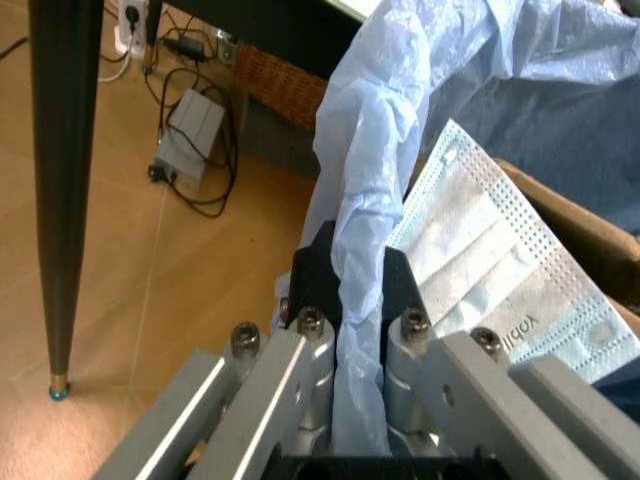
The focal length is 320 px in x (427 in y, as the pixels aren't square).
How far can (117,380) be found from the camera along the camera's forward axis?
70.0 cm

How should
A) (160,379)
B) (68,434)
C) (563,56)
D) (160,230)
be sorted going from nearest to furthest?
(563,56) → (68,434) → (160,379) → (160,230)

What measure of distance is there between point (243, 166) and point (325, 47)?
929 millimetres

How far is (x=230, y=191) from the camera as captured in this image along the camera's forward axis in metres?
1.021

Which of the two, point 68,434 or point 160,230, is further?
point 160,230

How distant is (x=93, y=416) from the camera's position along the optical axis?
2.155 ft

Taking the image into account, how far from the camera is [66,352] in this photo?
0.543 meters

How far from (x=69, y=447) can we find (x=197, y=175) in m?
0.564

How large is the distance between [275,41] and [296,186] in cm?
96.2

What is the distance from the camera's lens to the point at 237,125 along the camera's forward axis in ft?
3.714

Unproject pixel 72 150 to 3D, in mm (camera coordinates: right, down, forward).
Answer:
(-239, -67, 310)

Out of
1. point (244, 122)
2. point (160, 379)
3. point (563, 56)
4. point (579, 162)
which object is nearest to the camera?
point (563, 56)

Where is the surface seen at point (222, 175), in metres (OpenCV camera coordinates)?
(-0.308, -0.159, 1.030)

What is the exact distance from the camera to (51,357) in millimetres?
544

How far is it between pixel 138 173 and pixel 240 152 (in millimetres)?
322

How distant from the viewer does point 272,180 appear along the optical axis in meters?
1.114

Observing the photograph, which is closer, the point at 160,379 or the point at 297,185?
the point at 160,379

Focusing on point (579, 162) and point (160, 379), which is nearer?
point (579, 162)

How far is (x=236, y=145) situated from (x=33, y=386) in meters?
0.715

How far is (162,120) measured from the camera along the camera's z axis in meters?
1.005

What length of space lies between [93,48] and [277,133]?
0.848 metres

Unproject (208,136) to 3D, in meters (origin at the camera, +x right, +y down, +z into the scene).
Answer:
(-0.345, -0.247, 1.008)

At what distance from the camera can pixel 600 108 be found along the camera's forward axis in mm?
156
